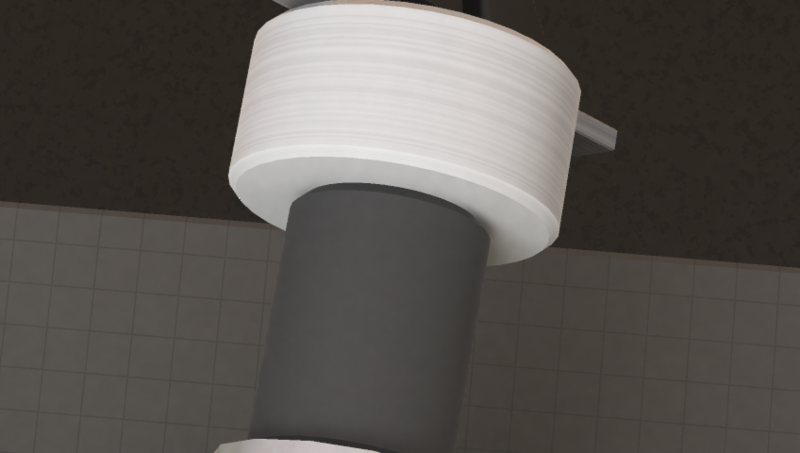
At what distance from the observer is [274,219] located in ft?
2.473

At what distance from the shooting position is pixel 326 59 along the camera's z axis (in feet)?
2.325

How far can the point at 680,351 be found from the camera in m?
0.855

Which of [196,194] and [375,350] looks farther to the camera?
[196,194]

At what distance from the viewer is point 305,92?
0.709 metres

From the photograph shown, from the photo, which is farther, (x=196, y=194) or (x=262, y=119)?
(x=196, y=194)

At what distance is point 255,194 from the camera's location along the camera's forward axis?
0.738 meters

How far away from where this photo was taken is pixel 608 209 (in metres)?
1.679

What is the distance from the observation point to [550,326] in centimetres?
85.7

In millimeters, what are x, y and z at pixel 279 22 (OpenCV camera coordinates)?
(-28, -48, 724)

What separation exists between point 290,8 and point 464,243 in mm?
70

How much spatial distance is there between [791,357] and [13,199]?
0.890 meters

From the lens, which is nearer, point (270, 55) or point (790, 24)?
point (270, 55)

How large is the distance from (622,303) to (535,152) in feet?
0.502

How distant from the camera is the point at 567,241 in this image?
167.6 centimetres

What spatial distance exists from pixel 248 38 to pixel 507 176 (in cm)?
100.2

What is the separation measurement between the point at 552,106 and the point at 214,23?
0.993 meters

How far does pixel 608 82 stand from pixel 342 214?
39.02 inches

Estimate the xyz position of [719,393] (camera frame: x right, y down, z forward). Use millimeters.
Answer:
(89, 46, 853)

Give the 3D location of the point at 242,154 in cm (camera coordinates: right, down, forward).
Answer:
(-3.7, -1.7, 72.0)

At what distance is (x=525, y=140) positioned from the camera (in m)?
0.711
